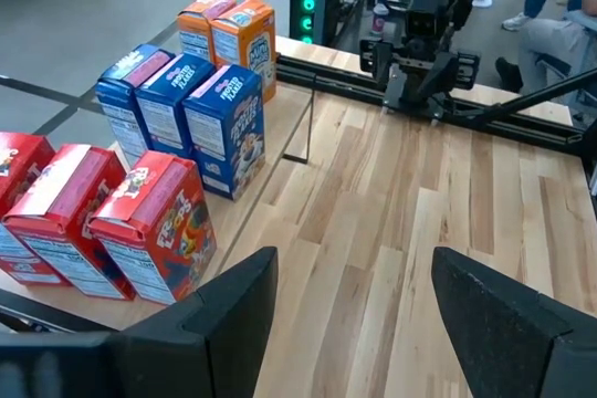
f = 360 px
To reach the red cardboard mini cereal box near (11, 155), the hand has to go left.
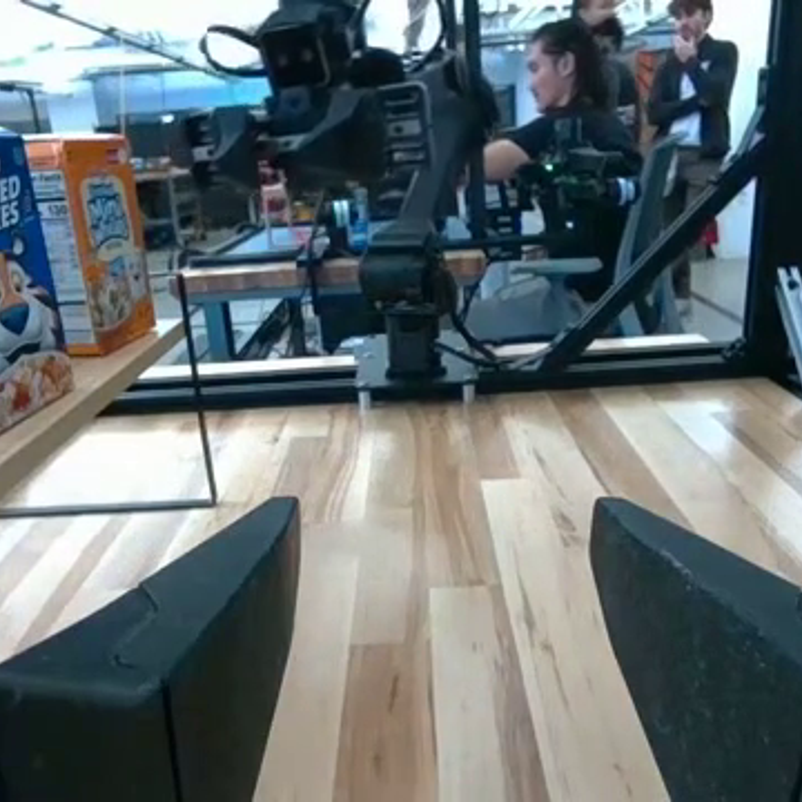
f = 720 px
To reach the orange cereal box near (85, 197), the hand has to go left.
